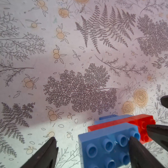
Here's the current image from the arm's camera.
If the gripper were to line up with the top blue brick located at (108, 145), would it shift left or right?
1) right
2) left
1
